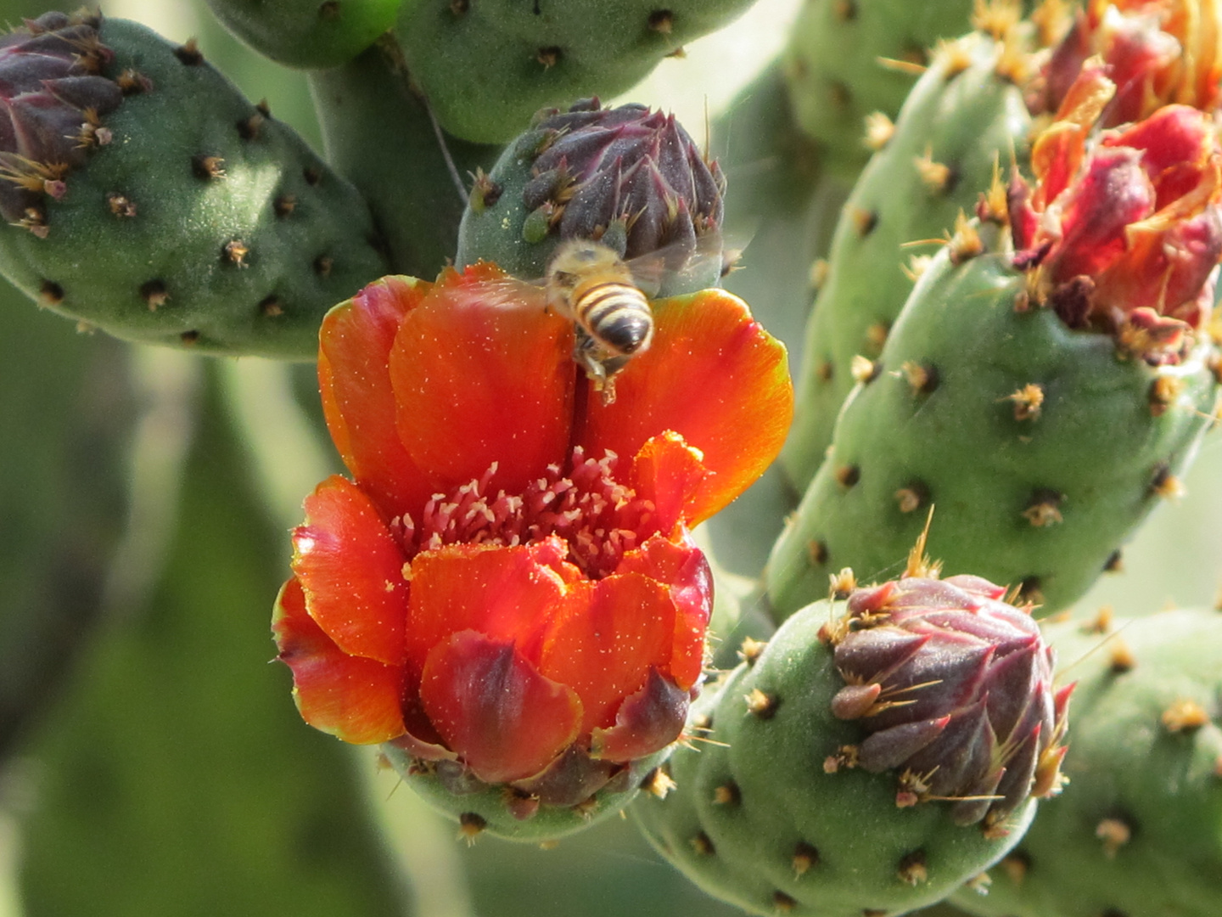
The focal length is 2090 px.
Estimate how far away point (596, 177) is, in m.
0.197
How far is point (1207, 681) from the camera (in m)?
0.242
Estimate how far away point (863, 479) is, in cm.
24.4
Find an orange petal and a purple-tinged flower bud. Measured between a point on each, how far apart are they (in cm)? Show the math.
Orange petal: at (369, 391), depth ≈ 19.5 cm
Purple-tinged flower bud: at (950, 696), depth ≈ 19.7 cm
Gap in the image plane ≈ 6.2 cm
Depth gap = 19.7 - 19.5 = 0.2 cm
Straight-line distance = √(gap in the image plane² + depth gap²) = √(6.2² + 0.2²) = 6.2 cm
